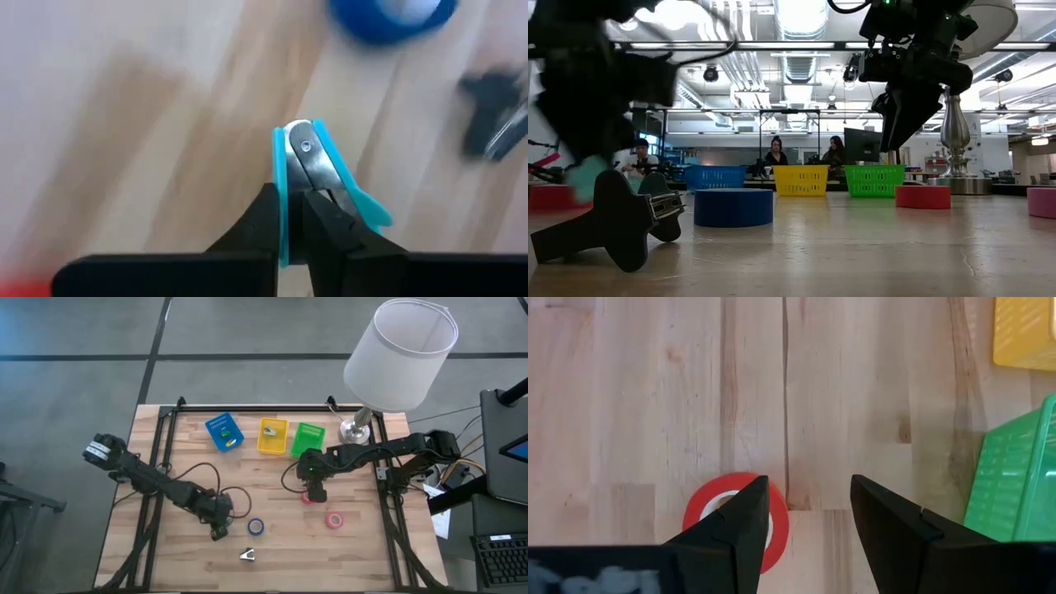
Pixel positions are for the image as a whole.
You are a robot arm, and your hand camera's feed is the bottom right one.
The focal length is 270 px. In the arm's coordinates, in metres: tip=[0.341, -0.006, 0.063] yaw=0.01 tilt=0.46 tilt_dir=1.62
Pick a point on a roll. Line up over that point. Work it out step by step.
Roll: at (699, 498)
Spot straight below the gripper: (808, 483)
Gap right in the picture ≈ -0.065 m
Gap up in the picture ≈ -0.008 m
Picture right, in the arm's axes = (cos(yaw), sin(yaw)) = (cos(0.01), sin(0.01)) = (1.000, 0.010)
Picture up, in the arm's axes = (-sin(yaw), cos(yaw)) = (-0.010, 1.000)
Move = gap right × picture right + gap up × picture up = -0.065 × (1.000, 0.010) + (-0.008) × (-0.010, 1.000) = (-0.065, -0.009) m
Goal = tip + move = (0.341, -0.006) + (-0.065, -0.009) = (0.276, -0.015) m
Length of the move = √((-0.065)² + (-0.009)²) = 0.066 m
Already lined up (within 0.02 m)? 0.066 ≥ 0.02, so no
